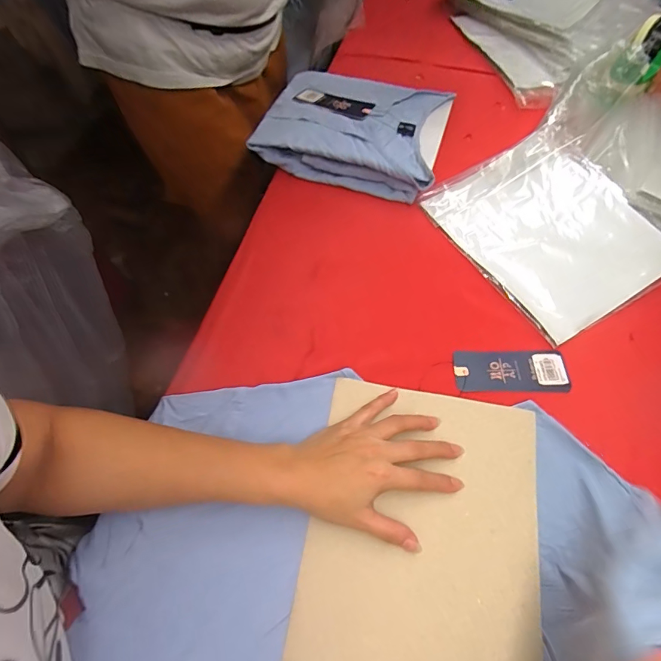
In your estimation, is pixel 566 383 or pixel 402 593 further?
pixel 566 383

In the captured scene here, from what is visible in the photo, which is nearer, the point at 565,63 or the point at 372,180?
the point at 372,180

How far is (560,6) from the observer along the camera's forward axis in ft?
2.566

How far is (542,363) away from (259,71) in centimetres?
70.8

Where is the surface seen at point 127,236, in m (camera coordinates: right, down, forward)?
(-0.792, -0.364, 1.591)

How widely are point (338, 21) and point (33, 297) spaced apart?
64.3cm

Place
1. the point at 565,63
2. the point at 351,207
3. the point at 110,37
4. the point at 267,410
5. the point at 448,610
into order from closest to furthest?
the point at 448,610
the point at 267,410
the point at 351,207
the point at 110,37
the point at 565,63

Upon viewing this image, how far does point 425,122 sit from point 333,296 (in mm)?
307

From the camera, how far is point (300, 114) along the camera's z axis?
23.83 inches

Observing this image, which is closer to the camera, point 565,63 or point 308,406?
point 308,406

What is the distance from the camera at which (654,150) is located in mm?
557

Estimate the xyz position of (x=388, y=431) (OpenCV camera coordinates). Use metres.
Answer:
(0.055, 0.095, 0.384)

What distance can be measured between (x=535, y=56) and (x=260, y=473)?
838 millimetres

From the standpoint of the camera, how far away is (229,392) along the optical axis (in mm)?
424

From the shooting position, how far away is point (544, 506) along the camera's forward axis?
379 millimetres

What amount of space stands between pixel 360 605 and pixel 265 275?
1.195 ft

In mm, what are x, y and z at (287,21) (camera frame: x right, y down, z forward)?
(-124, -882, 1169)

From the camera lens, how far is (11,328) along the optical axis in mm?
605

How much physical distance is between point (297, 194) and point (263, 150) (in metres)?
0.081

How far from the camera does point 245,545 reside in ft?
1.177

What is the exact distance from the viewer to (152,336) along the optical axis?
1.490m

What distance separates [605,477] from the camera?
14.83 inches

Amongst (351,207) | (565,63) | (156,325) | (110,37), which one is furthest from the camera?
(156,325)
